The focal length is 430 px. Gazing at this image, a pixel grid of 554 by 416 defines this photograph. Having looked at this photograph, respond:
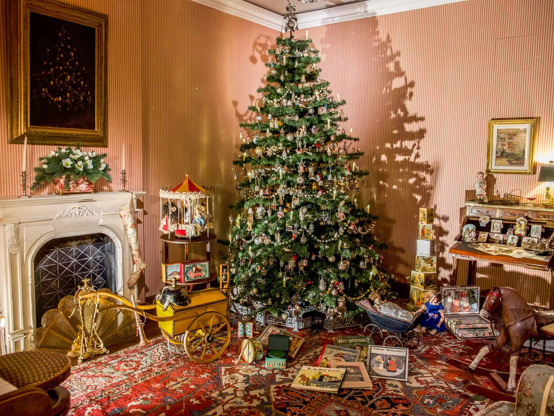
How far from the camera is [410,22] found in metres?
6.38

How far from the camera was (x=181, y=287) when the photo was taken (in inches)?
177

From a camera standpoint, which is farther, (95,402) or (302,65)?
(302,65)

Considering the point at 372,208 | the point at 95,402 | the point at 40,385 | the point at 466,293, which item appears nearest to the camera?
the point at 40,385

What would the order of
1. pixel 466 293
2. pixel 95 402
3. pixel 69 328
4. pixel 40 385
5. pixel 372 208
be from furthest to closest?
pixel 372 208 > pixel 466 293 > pixel 69 328 > pixel 95 402 > pixel 40 385

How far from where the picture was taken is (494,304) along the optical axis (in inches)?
158

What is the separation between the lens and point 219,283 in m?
5.81

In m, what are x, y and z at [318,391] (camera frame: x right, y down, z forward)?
(0.36, 1.59, 3.77)

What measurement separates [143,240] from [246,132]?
251 centimetres

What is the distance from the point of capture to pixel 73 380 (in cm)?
393

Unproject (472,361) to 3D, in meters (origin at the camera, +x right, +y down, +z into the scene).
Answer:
(1.93, 1.51, 4.27)

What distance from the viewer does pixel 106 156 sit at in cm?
502

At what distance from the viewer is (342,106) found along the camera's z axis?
7.35 metres

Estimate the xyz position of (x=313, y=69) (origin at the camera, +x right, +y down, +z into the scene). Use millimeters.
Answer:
(454, -1746, 5465)

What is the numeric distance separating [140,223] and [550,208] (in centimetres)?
499

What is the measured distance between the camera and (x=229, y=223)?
6.95 m

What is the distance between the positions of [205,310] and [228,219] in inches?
103

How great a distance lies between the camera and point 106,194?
16.2ft

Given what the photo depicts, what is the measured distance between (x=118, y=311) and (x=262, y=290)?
1.65 meters

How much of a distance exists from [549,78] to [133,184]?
5.34 metres

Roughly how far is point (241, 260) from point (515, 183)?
3.72m

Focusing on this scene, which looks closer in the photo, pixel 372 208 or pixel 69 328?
pixel 69 328

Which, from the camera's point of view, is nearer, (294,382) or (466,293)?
(294,382)
